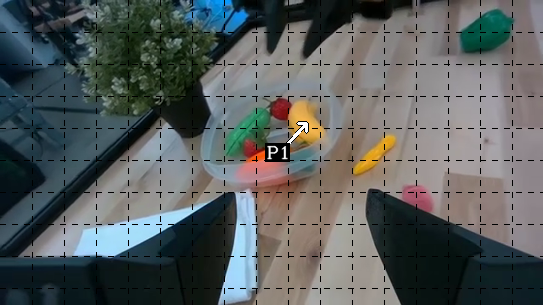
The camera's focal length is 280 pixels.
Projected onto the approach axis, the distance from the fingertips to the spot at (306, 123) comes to 23.4 centimetres.
